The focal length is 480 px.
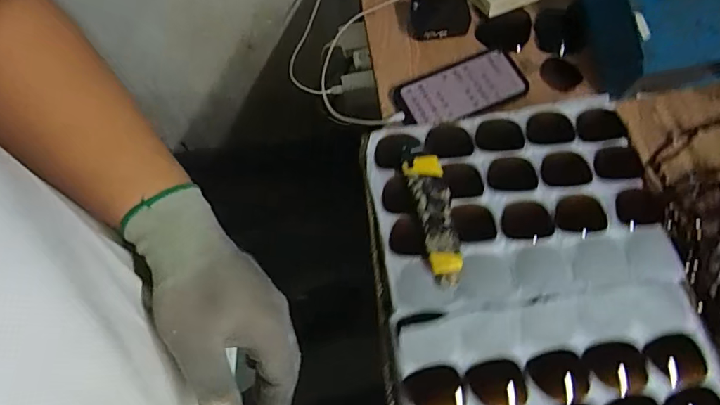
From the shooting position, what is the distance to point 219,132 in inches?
47.63

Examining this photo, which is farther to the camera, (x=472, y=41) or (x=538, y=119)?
(x=472, y=41)

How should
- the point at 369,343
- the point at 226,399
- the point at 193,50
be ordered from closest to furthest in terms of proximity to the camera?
the point at 226,399, the point at 193,50, the point at 369,343

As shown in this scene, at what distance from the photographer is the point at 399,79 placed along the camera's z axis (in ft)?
2.09

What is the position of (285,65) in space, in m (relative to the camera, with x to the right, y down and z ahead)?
(-0.166, -0.307, 1.066)

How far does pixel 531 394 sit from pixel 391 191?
23.9 cm

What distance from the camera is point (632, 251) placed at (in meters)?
0.49

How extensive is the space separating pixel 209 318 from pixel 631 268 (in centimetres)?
41.8

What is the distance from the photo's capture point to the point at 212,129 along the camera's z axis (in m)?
1.20

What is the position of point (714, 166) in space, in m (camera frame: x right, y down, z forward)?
(0.423, -0.043, 0.571)

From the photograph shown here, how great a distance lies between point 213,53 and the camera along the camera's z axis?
3.418 feet

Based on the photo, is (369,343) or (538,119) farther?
(369,343)

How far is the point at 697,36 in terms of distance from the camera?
542 mm

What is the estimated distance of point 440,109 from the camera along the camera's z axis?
2.018 feet

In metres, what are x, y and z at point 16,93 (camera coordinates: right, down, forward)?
(-0.202, -0.064, 0.281)

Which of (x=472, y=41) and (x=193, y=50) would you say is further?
(x=193, y=50)

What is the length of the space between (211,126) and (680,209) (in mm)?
1006

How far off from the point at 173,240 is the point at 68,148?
8.8cm

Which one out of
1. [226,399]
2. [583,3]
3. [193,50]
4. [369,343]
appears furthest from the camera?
[369,343]

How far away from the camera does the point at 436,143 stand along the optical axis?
0.54 metres

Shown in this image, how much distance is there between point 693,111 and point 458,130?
13.05 inches

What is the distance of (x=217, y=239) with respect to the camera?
1.082 feet
